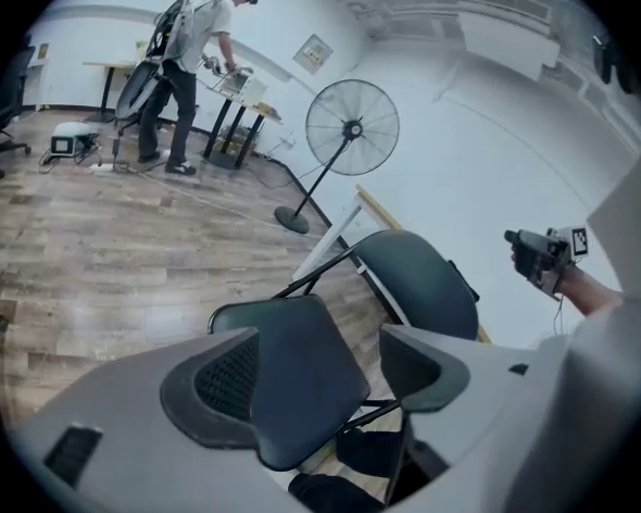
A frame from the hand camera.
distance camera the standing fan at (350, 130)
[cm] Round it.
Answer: 110 centimeters
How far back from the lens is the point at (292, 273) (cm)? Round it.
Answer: 120 centimeters
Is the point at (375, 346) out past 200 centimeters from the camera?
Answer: no
